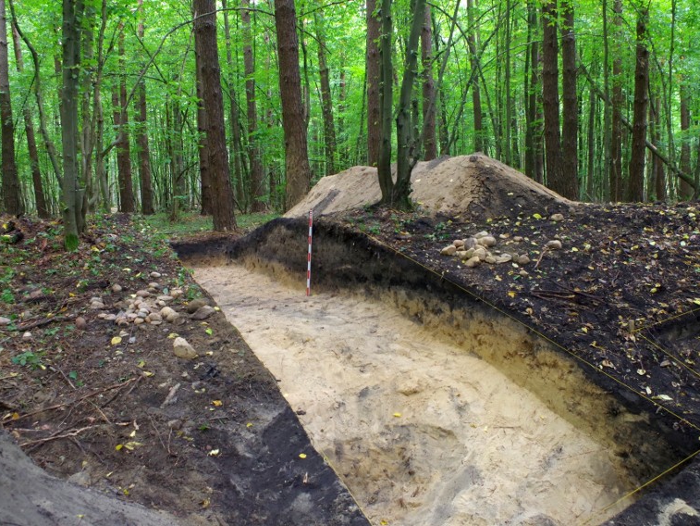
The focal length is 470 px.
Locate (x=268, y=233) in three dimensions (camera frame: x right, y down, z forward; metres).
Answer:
(-1.48, -0.53, 8.57)

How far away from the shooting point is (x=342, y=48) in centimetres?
1848

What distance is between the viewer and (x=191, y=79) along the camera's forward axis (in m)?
16.2

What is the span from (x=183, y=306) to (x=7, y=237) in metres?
2.57

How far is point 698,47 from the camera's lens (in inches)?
467

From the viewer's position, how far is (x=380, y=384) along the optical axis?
4308 mm

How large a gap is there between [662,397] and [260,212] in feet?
43.4

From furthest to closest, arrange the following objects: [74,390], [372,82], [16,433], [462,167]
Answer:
1. [372,82]
2. [462,167]
3. [74,390]
4. [16,433]

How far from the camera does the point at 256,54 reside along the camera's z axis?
648 inches

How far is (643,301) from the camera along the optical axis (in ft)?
13.7

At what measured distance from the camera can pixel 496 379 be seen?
4198mm

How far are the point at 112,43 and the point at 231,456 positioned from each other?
7020 millimetres

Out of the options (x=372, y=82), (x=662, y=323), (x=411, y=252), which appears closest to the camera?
(x=662, y=323)

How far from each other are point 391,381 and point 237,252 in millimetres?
5976

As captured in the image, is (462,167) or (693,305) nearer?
(693,305)

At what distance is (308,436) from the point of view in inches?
135

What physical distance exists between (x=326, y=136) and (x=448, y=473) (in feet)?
40.6

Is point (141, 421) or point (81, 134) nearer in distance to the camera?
point (141, 421)

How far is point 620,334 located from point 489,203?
3022mm

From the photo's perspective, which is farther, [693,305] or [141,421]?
[693,305]

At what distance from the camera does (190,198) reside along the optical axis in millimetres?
28942

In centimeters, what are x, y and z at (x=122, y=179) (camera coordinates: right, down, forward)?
(-791, -291, 1631)

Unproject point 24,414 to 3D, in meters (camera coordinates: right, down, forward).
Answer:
(-2.02, 0.94, 2.90)
